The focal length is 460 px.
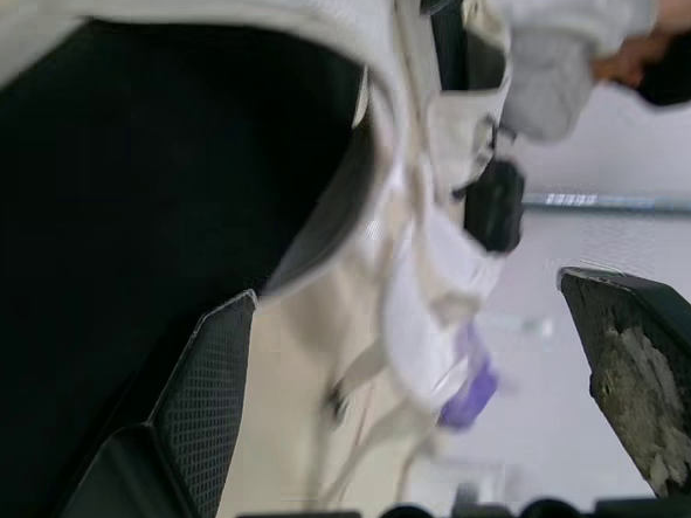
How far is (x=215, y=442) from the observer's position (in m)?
0.078

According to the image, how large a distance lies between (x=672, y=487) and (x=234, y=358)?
75mm

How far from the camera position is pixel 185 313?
81 millimetres

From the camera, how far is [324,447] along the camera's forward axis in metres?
0.251

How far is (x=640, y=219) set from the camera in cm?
96.4

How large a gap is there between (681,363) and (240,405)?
0.076 meters

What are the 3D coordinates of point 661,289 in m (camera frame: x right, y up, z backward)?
(0.053, -0.005, -0.074)

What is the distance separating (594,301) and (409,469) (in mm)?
345

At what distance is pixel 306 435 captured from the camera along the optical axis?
0.771ft

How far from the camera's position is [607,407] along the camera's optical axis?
0.269ft

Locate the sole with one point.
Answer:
(123,190)

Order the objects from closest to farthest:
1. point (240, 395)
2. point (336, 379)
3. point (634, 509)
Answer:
1. point (634, 509)
2. point (240, 395)
3. point (336, 379)

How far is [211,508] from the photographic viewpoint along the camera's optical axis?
74mm

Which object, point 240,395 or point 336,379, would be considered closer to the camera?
point 240,395

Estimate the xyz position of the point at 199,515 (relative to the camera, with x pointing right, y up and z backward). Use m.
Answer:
(-0.022, -0.039, -0.070)

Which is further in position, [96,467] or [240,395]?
[240,395]

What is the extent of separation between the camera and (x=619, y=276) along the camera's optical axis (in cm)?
8.4

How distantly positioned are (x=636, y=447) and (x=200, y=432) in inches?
2.80
